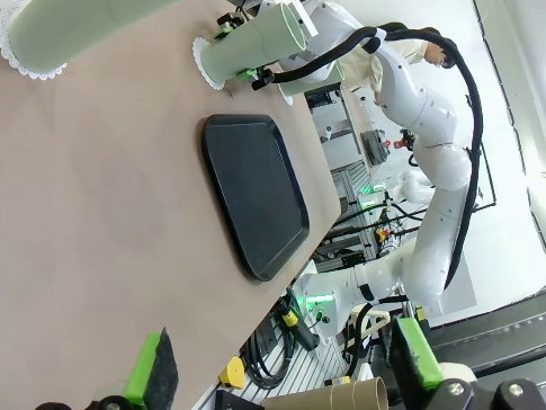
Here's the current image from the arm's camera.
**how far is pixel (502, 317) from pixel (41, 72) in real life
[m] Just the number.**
4.951

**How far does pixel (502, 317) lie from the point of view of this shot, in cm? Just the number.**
409.7

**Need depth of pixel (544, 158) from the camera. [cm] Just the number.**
409.8

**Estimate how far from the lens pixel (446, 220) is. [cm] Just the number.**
90.5

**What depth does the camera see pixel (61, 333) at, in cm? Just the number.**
26.6

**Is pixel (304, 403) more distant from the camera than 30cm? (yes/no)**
Yes.

